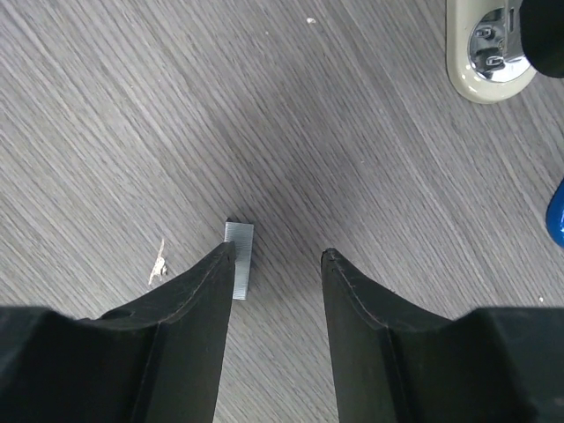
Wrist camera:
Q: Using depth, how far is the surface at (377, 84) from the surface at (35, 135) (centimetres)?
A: Just about 14.6 cm.
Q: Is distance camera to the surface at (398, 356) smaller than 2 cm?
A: No.
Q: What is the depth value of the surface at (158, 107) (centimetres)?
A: Maybe 14.4 cm.
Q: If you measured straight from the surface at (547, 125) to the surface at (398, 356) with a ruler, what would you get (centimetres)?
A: They're about 15.1 cm apart.
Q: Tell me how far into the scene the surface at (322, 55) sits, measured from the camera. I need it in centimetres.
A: Somewhere near 14.1 cm.
